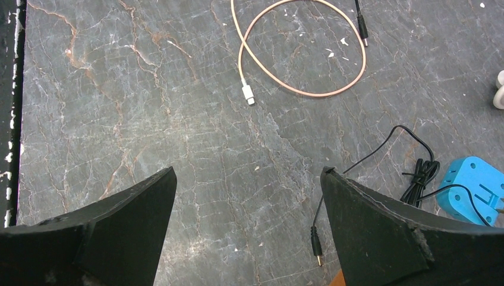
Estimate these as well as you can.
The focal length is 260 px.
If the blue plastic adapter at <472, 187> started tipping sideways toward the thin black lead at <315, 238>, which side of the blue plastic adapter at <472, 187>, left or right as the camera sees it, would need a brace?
Left
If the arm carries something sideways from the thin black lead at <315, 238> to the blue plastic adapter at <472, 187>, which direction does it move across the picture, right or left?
Right
